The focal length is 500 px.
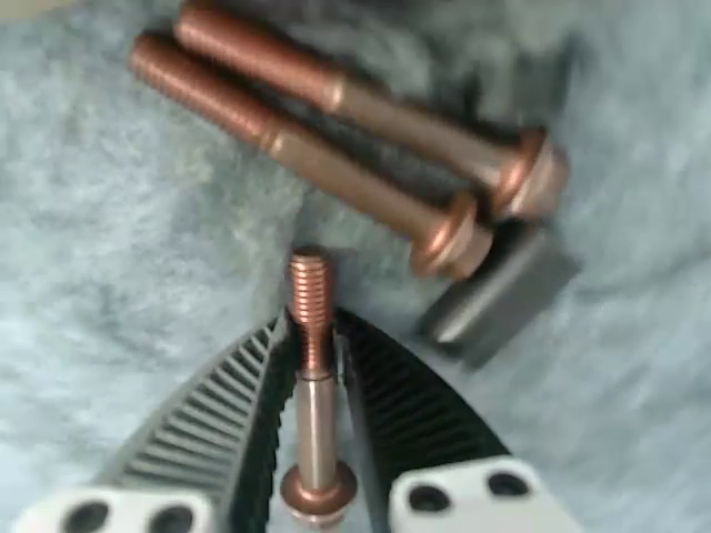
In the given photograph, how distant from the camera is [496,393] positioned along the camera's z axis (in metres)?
0.14

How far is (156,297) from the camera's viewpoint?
4.92 inches

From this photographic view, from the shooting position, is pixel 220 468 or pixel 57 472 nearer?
pixel 220 468

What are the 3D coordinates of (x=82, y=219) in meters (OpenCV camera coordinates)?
(-0.063, -0.012, 0.116)

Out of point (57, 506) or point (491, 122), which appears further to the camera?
point (491, 122)

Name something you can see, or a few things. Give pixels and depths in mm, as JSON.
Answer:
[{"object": "dark sleeve", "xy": [500, 298], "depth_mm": 117}, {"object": "copper bolt", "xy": [309, 291], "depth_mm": 113}]

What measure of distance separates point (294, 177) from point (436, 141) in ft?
0.11

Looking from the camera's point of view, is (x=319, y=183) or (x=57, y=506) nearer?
(x=57, y=506)

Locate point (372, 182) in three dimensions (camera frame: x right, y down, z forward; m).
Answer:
(0.003, -0.018, 0.103)

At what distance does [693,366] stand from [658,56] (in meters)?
0.08

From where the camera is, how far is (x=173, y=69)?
0.312 feet

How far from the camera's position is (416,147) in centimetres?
10.3

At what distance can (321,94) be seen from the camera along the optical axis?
98 millimetres

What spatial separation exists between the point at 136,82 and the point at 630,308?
0.13 metres

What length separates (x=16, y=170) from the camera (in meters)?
0.11

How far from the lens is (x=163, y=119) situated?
10.7cm

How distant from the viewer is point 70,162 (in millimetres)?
111
